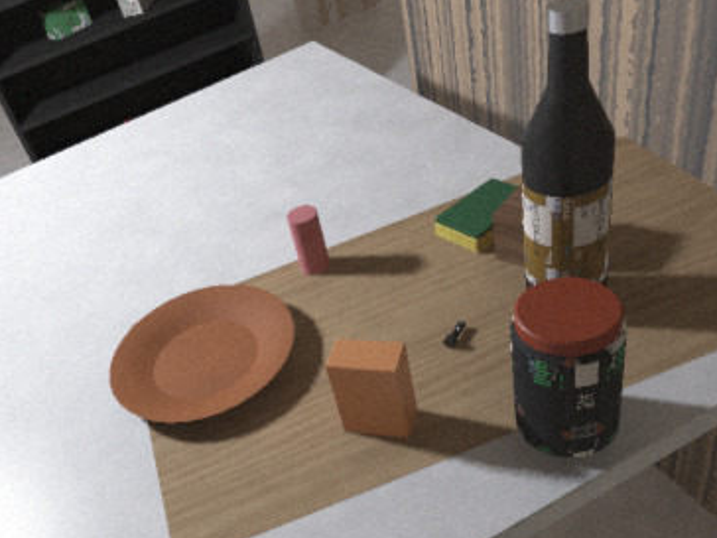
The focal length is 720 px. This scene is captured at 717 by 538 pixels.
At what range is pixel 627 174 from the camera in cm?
93.1

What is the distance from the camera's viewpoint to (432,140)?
1.086 meters

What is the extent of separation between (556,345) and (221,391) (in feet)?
1.180

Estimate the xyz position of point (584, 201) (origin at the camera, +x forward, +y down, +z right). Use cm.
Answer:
(66.2, -5.6, 19.2)

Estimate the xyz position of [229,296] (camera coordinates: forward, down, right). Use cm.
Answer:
(85.7, 3.3, -15.5)

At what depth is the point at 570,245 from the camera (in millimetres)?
690

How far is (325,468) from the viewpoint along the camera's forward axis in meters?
0.656

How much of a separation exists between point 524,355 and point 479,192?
1.237 feet

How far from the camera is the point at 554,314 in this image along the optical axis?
1.867 ft

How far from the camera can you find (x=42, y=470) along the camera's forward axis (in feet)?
2.326

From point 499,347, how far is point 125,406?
389mm

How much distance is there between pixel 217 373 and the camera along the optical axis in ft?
2.536

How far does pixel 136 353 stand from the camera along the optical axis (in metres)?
0.809

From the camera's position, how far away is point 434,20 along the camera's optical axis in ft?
4.884

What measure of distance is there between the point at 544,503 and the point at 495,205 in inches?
15.37

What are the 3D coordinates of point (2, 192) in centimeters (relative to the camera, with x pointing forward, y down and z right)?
(124.5, -14.0, -63.8)

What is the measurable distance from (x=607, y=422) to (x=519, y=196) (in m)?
0.304
